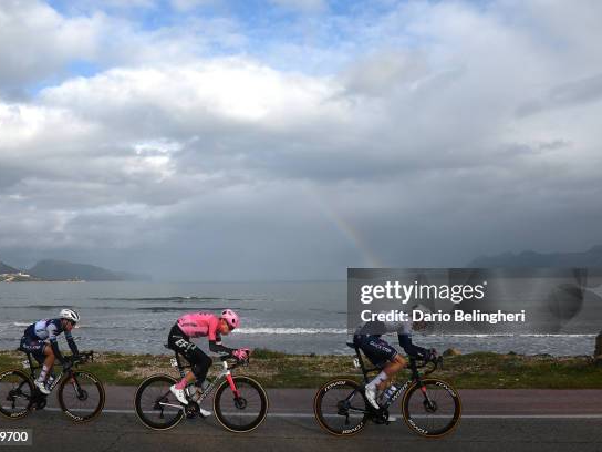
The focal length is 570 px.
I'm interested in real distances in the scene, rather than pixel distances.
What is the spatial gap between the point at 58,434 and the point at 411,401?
16.7 ft

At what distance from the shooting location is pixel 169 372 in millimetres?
16329

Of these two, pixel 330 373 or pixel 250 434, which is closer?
pixel 250 434

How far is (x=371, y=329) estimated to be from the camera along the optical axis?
837 cm

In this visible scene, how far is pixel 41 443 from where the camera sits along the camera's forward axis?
24.8 feet

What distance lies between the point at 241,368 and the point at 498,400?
27.7 ft

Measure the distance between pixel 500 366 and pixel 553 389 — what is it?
151 inches

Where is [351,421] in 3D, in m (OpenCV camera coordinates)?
(0.74, 2.86, 8.32)

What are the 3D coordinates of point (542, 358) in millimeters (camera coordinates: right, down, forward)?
(8588, 4706, 20350)

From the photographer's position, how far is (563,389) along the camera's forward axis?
471 inches

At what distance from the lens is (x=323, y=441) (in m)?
7.91

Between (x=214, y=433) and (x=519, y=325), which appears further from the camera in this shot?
(x=519, y=325)

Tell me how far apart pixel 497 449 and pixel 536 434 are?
108cm

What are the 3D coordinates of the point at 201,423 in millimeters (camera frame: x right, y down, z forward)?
(-1547, 3085, 8798)

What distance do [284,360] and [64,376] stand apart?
10.4 metres

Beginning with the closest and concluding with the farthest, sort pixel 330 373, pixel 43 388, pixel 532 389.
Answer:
pixel 43 388, pixel 532 389, pixel 330 373

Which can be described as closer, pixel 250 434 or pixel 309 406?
pixel 250 434

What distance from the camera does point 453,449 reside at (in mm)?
7534

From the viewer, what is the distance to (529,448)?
7504 mm

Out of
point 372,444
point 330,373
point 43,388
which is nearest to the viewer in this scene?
point 372,444

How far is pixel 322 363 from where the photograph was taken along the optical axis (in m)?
18.3

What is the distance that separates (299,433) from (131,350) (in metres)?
26.0

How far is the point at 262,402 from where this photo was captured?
832 centimetres
